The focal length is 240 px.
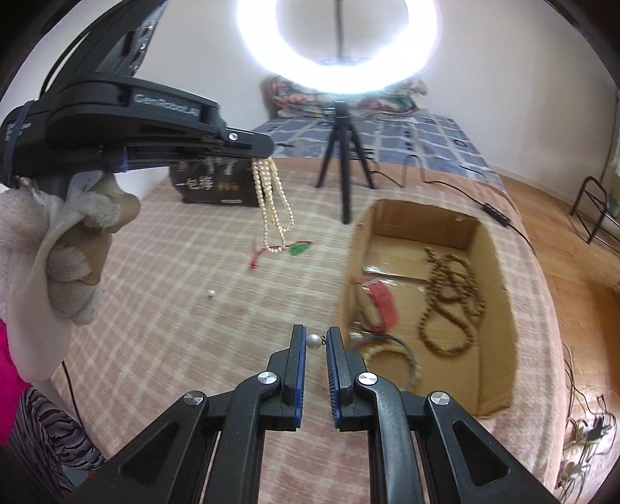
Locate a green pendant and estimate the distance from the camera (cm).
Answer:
(298, 248), 35.4 cm

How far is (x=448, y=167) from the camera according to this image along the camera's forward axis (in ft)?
1.828

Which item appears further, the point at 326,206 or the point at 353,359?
the point at 326,206

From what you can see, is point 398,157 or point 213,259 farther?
point 398,157

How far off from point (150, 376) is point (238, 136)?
0.289 meters

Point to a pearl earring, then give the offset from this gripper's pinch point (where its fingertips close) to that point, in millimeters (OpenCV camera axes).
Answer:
(314, 341), offset (0, 4, 2)

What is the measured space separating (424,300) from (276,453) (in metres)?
0.235

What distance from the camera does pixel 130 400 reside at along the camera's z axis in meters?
0.203

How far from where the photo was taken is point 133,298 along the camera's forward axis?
0.315 metres

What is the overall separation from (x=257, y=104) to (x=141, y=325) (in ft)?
3.703

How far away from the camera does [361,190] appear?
45.8 cm

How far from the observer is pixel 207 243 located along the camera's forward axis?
386 millimetres

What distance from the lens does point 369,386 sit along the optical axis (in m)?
0.069

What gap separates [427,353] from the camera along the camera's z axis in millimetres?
220

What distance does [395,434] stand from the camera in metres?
0.047

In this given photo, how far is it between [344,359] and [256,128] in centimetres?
122.1

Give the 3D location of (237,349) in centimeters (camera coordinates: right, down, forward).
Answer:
(-8.4, 9.2, 25.2)

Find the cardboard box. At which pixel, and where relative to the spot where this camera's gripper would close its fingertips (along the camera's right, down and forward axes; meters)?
(489,284), offset (0.212, -0.018, 0.099)

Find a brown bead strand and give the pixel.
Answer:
[449, 299]

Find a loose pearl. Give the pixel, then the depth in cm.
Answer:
(210, 294), 30.4 cm

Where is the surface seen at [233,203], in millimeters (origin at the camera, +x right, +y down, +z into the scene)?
(-159, -134, 457)

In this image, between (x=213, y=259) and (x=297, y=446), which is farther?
(x=213, y=259)

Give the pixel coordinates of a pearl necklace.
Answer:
(271, 209)
